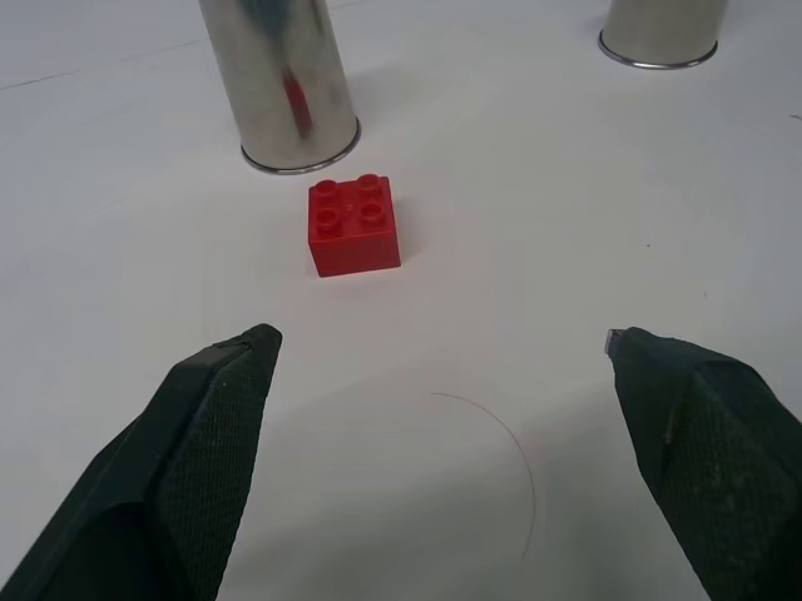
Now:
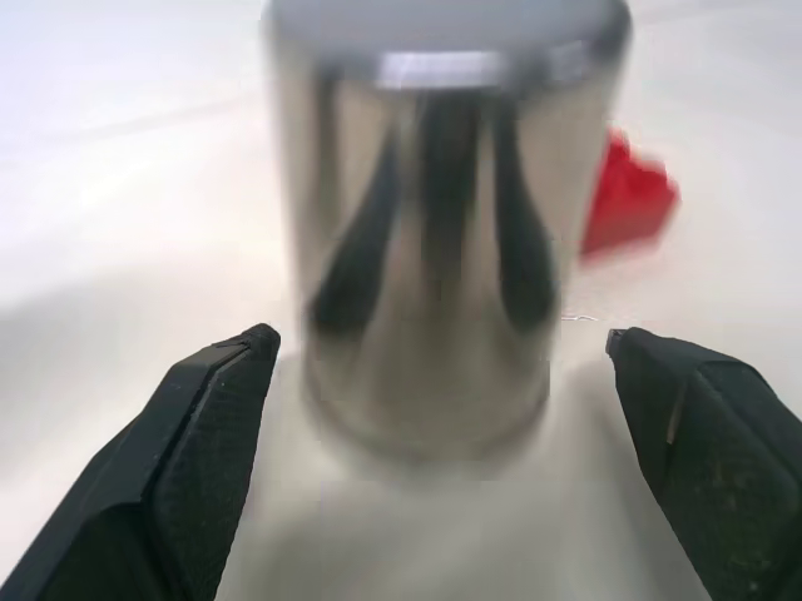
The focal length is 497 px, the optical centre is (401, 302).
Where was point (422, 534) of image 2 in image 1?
[560, 135]
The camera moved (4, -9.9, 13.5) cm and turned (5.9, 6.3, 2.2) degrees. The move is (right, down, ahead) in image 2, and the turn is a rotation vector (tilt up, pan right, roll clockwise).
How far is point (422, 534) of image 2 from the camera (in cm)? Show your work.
Same point in image 1: (560, 135)
Lens distortion: small
With the camera's turn undone = (560, 135) rotated by (-5.9, -6.3, -2.2) degrees = (493, 189)
Disparity in y = 189 − 534 = -345 px
Pixels from centre = 189 − 302 = -113 px
Depth = (focal length × move down − pixels from centre × move ahead) ÷ disparity = (497 × (-9.9) − (-113) × 13.5) ÷ (-345) = (-4920.3 − (-1525.5)) ÷ (-345) = -3394.8 ÷ (-345) = 9.8 cm
